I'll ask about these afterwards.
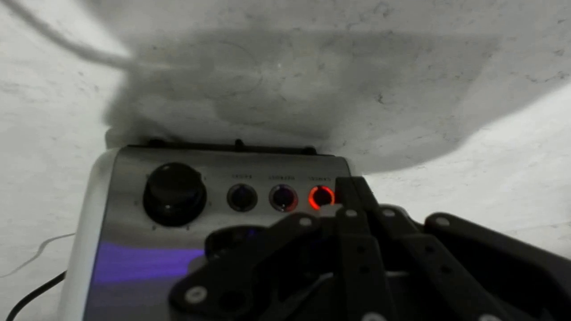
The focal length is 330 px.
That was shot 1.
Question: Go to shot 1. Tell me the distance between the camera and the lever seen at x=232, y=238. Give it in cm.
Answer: 15.6 cm

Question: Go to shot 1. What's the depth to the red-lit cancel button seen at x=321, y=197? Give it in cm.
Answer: 19.1 cm

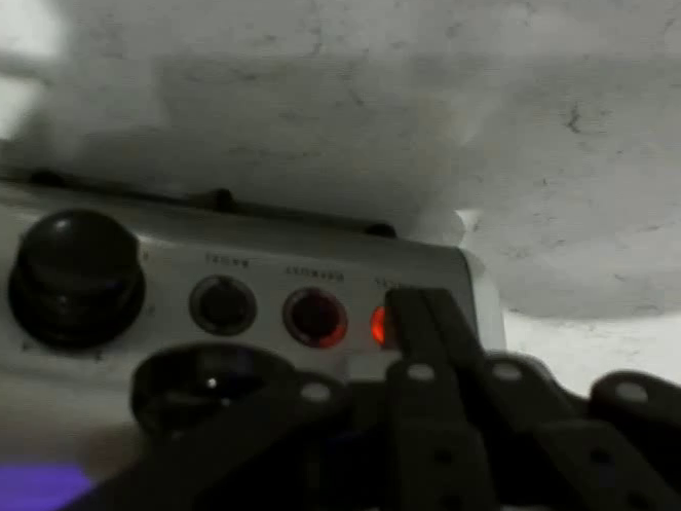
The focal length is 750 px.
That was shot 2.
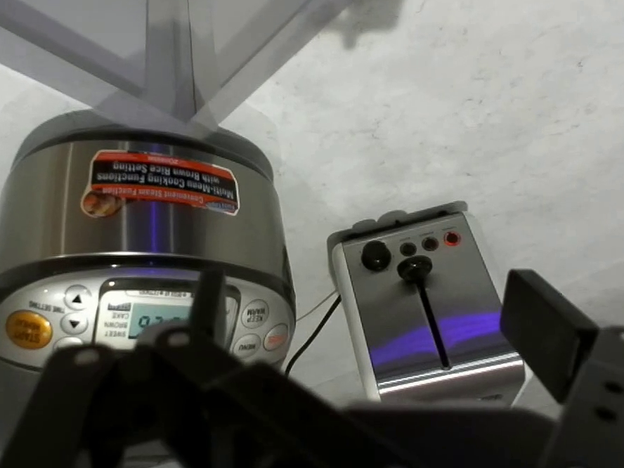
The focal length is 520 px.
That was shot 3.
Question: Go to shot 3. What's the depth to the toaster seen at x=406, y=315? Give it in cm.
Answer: 49.7 cm

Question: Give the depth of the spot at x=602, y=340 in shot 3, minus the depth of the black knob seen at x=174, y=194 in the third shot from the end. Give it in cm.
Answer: -3.2 cm

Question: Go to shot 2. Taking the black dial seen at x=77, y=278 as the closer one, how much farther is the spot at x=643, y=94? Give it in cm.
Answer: 4.4 cm

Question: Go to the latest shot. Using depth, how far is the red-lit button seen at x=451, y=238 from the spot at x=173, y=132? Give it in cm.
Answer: 29.8 cm

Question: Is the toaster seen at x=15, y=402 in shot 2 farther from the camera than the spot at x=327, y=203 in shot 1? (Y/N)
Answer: N

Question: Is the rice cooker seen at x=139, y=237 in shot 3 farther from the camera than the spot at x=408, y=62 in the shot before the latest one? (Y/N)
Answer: Y

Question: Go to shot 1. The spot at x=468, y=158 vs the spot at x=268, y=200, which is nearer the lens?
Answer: the spot at x=268, y=200

